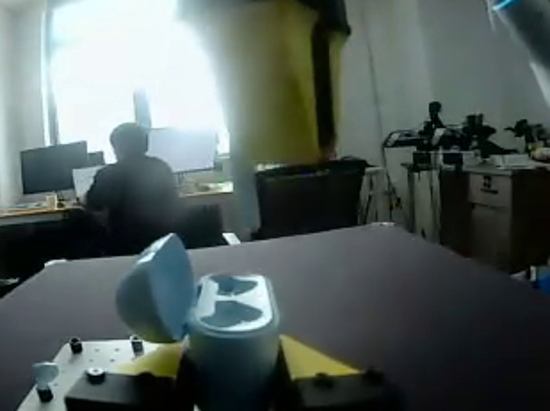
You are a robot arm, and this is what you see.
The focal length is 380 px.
**Question:** Tell me how far into the scene point <16, 221> sits, measured from the camera. Give it in meters.
**Answer:** 1.85 m

**Question:** Can you tell me whether point <497, 40> or point <86, 360> is closer to the camera?
**Answer:** point <86, 360>

**Question:** Estimate how far from the lens point <508, 290> is. Give it in meters.
**Answer:** 0.35 m

**Question:** What's the distance from my viewpoint to point <159, 139>, in meters?
**Answer:** 2.36 m

**Question:** Guess how far point <485, 29> is from the lens. Give it in meters.
**Answer:** 2.36 m

**Question:** how far away is point <404, 59> from the camera in this shot
Give it in meters.
**Answer:** 2.72 m

**Question:** How far apart are point <404, 59> and point <16, 221> in real space, point to point, in meters?
**Answer:** 3.01 m

**Question:** Roughly how far is point <86, 360> from point <485, 29> in the actual scene, in meters?
**Answer:** 3.15 m

